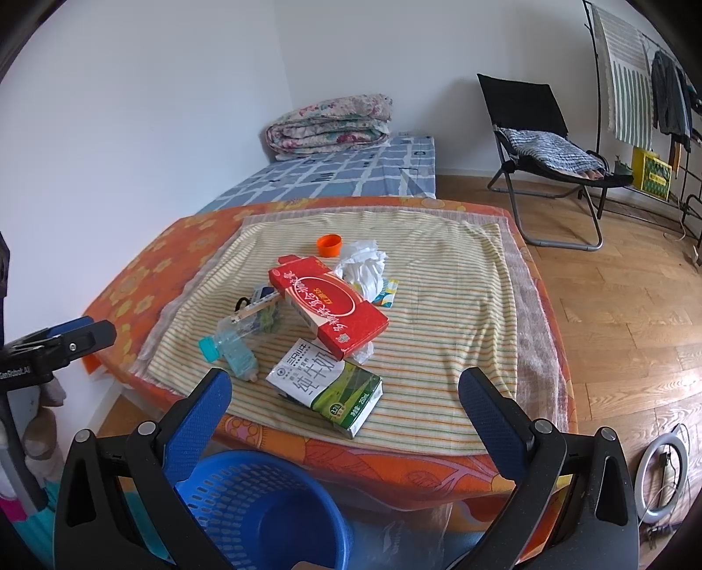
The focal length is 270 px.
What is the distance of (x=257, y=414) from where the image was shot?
0.908ft

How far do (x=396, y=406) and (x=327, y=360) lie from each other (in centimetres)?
8.9

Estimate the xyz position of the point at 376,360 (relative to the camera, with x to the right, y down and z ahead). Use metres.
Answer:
(0.036, 0.080, 0.308)

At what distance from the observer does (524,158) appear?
2.463ft

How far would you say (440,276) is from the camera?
1.319 ft

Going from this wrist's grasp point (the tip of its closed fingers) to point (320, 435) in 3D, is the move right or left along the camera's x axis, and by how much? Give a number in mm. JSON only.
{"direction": "left", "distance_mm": 27}

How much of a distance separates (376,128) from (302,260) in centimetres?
126.0

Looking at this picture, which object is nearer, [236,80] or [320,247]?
[320,247]

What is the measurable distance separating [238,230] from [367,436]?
1.949 ft

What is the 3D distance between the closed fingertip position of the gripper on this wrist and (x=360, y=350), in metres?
0.19

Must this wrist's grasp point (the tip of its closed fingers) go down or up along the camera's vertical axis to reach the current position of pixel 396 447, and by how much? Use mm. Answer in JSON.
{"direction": "down", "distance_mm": 117}

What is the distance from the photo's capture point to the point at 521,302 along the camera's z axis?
13.34 inches

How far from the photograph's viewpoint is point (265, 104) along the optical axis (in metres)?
1.37

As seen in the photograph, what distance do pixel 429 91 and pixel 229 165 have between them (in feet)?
4.39

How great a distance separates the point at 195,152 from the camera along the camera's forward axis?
972 millimetres

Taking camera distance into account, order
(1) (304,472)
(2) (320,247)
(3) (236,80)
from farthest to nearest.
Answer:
(3) (236,80), (2) (320,247), (1) (304,472)

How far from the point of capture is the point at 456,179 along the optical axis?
1596mm

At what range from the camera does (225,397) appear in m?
0.10

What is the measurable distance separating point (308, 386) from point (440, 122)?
6.086 feet

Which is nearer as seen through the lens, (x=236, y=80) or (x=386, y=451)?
(x=386, y=451)

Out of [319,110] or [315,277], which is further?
[319,110]

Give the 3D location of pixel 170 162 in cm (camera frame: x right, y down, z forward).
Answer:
(-73.1, -54.1, 85.7)

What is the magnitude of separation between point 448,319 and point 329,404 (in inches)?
7.70

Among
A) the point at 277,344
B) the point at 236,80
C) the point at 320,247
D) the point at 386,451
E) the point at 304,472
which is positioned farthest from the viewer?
the point at 236,80

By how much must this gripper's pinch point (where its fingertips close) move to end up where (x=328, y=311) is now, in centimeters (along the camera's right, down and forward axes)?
(-1.9, -1.6, 15.7)

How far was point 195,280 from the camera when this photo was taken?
50.9 cm

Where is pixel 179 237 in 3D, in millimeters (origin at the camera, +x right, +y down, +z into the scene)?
(-555, -180, 769)
